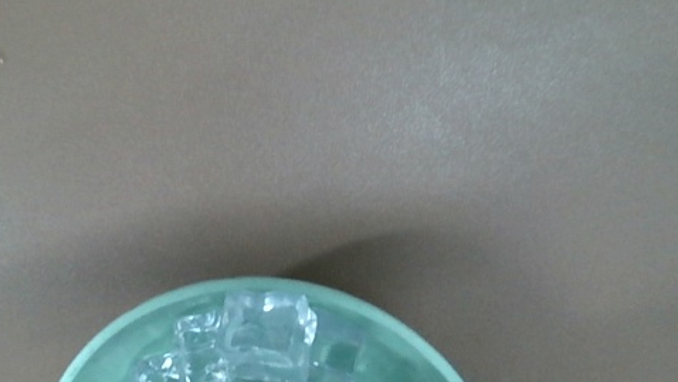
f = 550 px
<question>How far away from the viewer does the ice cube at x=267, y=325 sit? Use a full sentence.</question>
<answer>The ice cube at x=267, y=325 lies at roughly 165 millimeters from the camera.</answer>
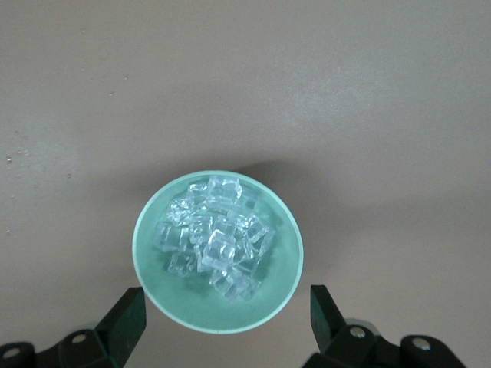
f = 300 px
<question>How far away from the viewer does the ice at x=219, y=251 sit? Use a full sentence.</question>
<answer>The ice at x=219, y=251 lies at roughly 256 millimeters from the camera.</answer>
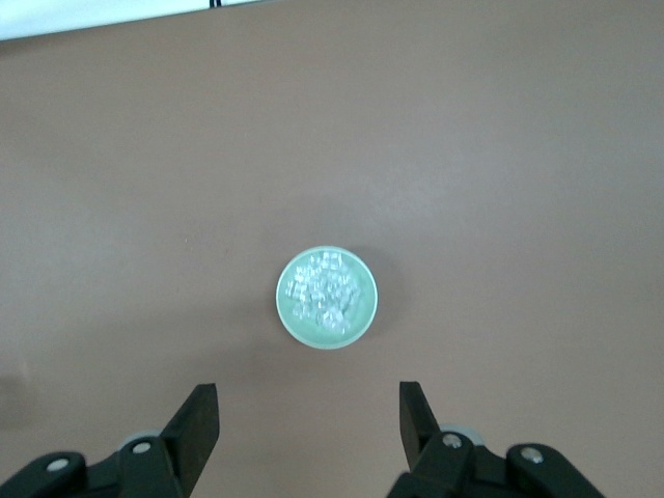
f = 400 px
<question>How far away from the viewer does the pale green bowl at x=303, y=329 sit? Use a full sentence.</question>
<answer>The pale green bowl at x=303, y=329 lies at roughly 553 millimeters from the camera.</answer>
